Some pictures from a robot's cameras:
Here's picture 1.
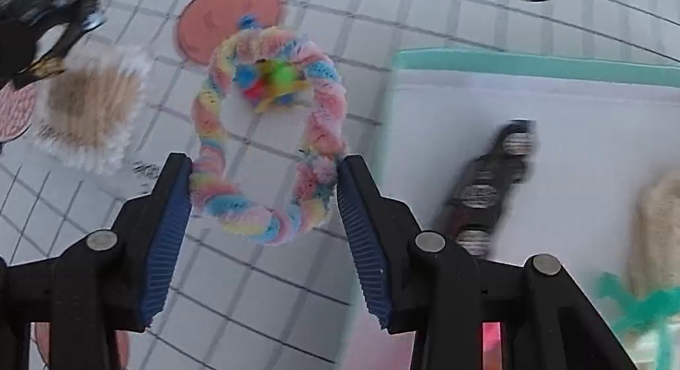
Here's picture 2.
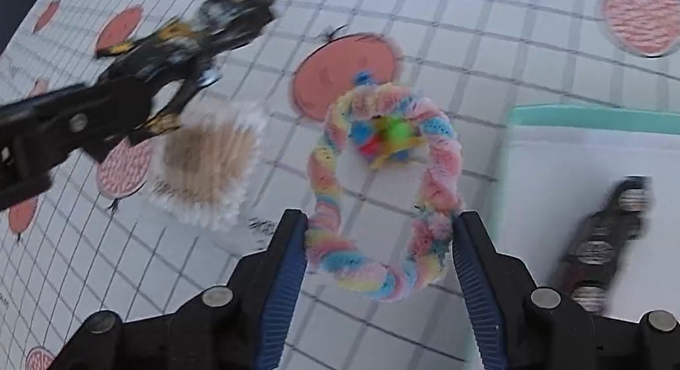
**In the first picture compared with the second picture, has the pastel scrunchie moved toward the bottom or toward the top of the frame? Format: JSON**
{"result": "toward the top"}

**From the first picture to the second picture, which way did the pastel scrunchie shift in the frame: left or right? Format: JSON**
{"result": "right"}

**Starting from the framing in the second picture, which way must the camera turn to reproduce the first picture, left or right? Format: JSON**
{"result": "right"}

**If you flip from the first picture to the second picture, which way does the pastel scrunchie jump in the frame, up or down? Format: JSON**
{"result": "down"}

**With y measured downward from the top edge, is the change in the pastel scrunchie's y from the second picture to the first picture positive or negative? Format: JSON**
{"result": "negative"}

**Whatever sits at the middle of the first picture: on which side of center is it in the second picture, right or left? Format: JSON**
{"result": "right"}

